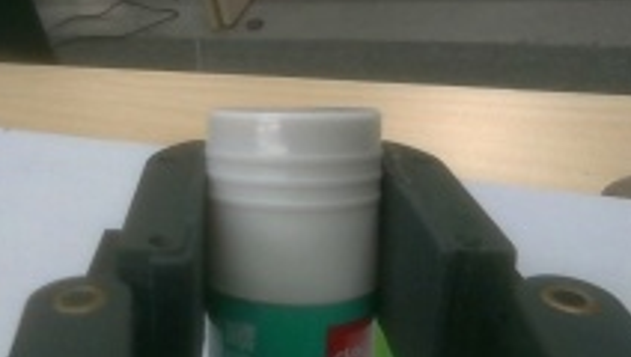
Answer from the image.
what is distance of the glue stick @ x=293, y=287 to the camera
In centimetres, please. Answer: It's about 7.8 cm away.
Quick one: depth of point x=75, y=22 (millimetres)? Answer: Roughly 1961 mm.
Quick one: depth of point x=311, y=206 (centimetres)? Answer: Roughly 7.8 cm from the viewpoint.
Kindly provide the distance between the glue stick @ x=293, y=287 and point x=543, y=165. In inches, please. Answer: That's roughly 11.0 in.
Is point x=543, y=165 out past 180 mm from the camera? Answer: yes
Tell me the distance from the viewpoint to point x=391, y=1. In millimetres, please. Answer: It's 1786 mm away.
